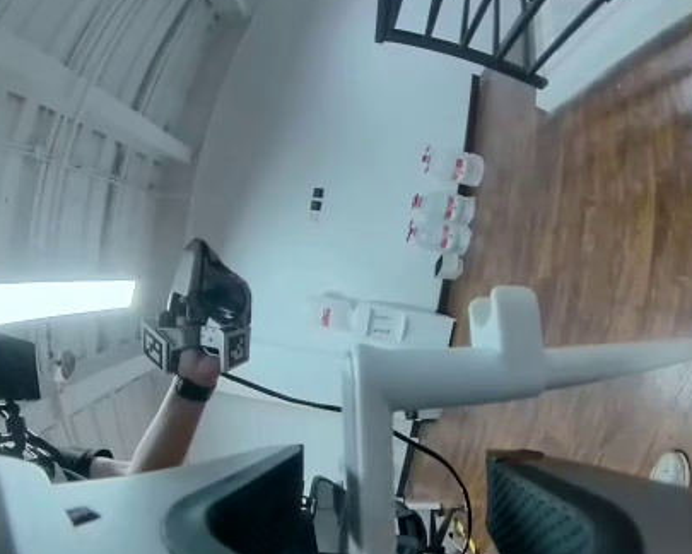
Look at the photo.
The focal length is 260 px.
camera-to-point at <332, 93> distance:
2.27 meters.
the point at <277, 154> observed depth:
2.34 meters.
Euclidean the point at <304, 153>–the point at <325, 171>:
0.26 meters.
